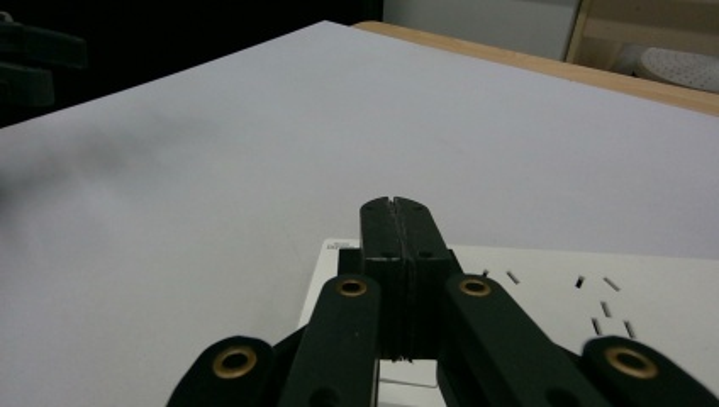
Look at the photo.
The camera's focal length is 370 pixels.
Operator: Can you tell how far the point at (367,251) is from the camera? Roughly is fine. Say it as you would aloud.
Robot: eight centimetres
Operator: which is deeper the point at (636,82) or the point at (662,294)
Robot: the point at (636,82)
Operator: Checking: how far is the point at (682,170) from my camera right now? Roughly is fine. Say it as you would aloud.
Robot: twenty-six centimetres
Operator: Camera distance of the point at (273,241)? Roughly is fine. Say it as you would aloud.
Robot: twenty-four centimetres
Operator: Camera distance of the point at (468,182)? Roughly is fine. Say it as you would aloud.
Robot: twenty-seven centimetres
